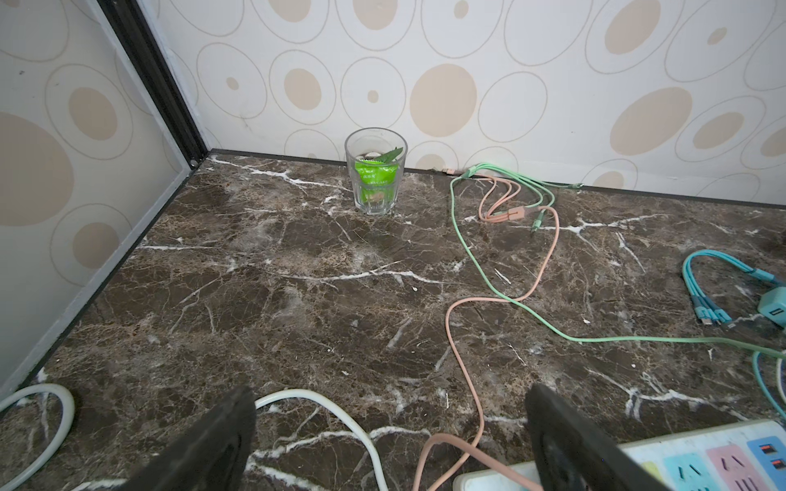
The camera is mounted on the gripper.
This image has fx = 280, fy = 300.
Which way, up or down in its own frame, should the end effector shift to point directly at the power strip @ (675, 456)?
down
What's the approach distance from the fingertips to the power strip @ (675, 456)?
0.065 m
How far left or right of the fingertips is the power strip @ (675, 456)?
right by 0.235 m
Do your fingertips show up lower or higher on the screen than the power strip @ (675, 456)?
higher
